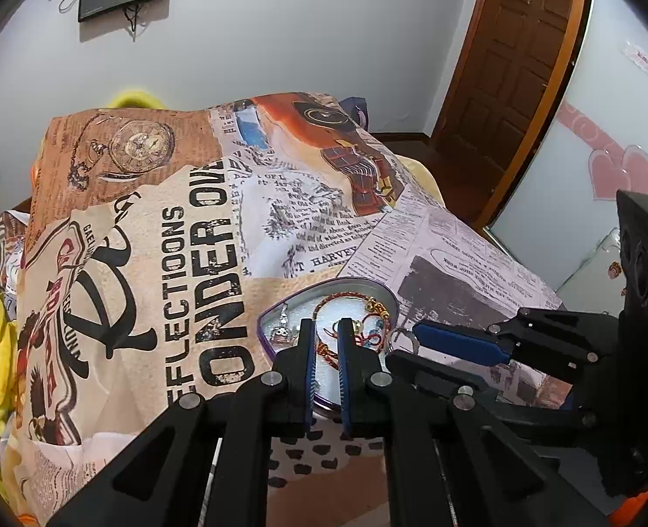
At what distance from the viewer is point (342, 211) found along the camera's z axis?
1.011 feet

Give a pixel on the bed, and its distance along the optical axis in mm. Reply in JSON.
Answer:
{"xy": [154, 262], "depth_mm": 201}

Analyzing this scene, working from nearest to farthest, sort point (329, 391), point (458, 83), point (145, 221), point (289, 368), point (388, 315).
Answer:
point (289, 368) → point (329, 391) → point (388, 315) → point (145, 221) → point (458, 83)

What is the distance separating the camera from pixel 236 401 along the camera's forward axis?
0.07 metres

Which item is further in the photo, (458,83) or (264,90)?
(458,83)

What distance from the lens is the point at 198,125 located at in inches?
19.55

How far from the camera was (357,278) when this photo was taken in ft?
0.66

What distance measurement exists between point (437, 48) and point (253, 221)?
2.00 metres

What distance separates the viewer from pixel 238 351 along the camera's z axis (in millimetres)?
179

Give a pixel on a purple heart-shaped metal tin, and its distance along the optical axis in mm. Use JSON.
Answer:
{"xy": [374, 286], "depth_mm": 198}

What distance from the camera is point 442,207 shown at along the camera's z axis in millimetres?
408

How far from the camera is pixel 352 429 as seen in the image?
66mm

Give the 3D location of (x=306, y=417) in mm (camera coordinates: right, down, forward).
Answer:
(-5, 44, 68)

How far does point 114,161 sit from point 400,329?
1.542ft

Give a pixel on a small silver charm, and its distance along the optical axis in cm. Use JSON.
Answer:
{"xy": [283, 323], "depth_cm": 17.6}

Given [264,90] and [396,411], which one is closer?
[396,411]

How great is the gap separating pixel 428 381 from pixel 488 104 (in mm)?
1968

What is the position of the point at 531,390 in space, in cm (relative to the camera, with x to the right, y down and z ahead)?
(18.1, 11.2, 16.2)

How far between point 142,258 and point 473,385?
253 mm

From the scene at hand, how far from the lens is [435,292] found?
0.23m
